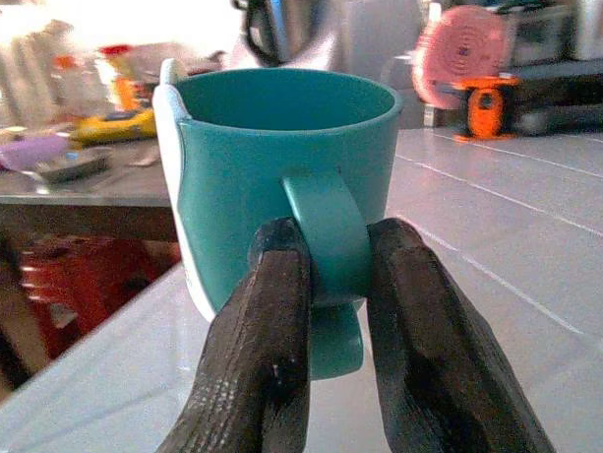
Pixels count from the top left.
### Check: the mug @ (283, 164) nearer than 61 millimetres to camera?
no

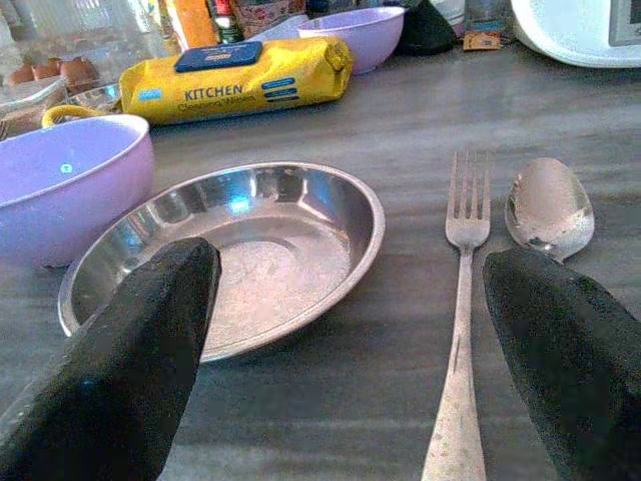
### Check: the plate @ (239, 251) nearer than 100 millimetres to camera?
no

